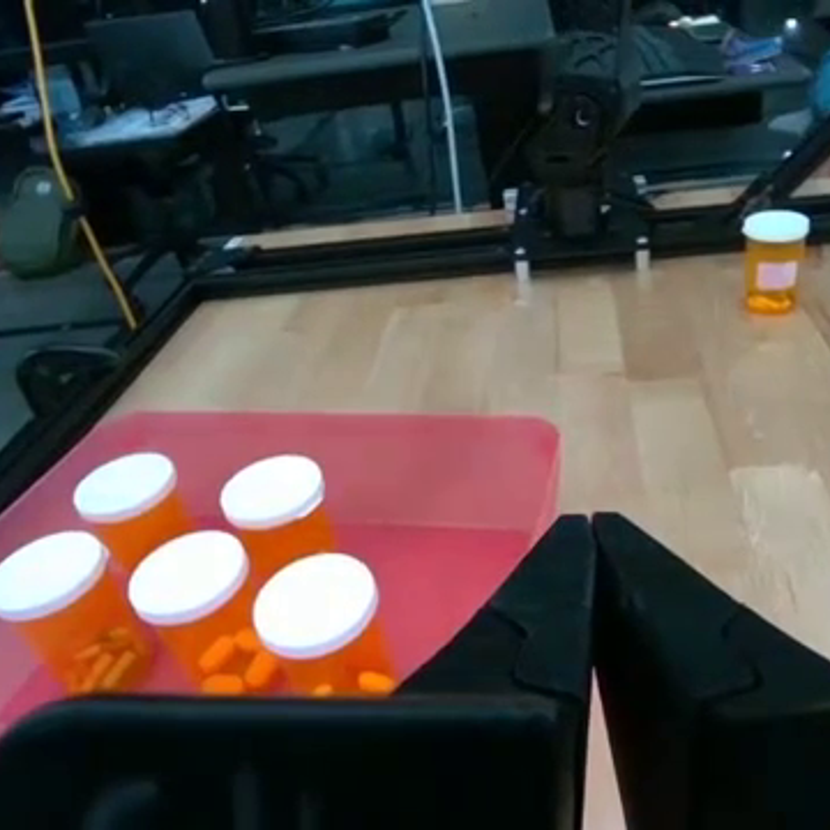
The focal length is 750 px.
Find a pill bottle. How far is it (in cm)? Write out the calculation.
Location: (51, 591)
Edges: (19, 549), (142, 680)
Span in pixels = √((142 - 19)² + (680 - 549)²) = 180 px
Real span ≈ 7.9 cm
Distance = focal length · real span / span in pixels = 750 · 7.9 / 180 = 32.9 cm
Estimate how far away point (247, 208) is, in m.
1.96
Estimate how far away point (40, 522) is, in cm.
35.2
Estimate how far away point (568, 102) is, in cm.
59.7
